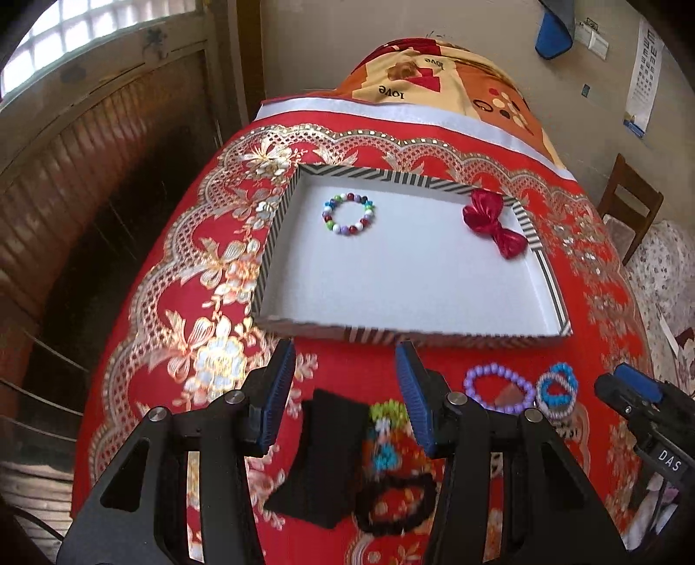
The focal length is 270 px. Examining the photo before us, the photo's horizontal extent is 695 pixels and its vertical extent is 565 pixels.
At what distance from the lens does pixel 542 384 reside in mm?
207

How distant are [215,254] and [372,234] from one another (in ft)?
0.609

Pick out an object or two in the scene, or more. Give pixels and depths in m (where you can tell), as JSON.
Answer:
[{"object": "colourful bead bracelet", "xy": [385, 434]}, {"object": "black scrunchie", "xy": [393, 506], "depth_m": 0.158}, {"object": "red bow", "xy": [493, 223], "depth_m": 0.309}, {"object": "striped bangle", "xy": [557, 393]}, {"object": "patterned blanket", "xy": [434, 73], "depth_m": 0.475}, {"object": "purple bead bracelet", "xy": [498, 386]}]

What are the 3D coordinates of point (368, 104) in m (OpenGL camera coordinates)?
(0.046, 0.336, -0.416)

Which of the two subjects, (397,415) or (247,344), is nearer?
(397,415)

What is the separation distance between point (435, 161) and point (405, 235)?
0.176 m

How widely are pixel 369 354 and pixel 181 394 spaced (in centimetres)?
17.7

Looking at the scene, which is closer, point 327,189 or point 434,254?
point 434,254

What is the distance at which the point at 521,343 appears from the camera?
22.0 cm

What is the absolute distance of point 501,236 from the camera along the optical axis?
304mm

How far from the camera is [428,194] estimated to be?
0.350m

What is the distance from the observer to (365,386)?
216 millimetres

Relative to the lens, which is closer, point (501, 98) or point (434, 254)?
point (434, 254)

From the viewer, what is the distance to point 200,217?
1.036 ft

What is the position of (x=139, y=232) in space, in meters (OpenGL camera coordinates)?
(-0.373, 0.095, -0.379)

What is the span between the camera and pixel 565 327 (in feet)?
0.725

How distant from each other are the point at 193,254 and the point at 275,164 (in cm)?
19.9

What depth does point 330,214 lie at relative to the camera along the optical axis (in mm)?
324
